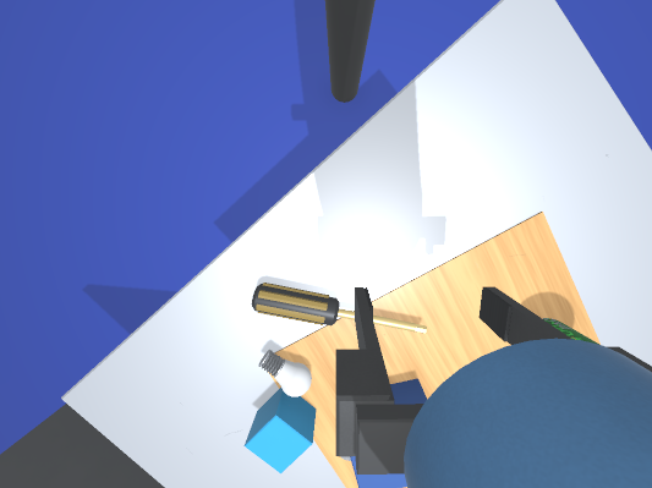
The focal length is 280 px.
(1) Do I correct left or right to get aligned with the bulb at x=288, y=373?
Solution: Left.
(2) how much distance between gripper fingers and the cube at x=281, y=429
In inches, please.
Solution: 6.6 in.
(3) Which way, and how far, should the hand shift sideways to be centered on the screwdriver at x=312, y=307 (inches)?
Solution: 2.7 in to the left.
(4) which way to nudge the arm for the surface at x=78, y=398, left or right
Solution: Left.
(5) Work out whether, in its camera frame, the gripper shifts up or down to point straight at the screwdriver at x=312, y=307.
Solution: Down.
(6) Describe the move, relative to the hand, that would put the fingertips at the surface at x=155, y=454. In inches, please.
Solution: 9.1 in to the left, 7.9 in down, 3.3 in forward.
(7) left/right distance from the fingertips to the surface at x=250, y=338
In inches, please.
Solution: 5.1 in to the left.
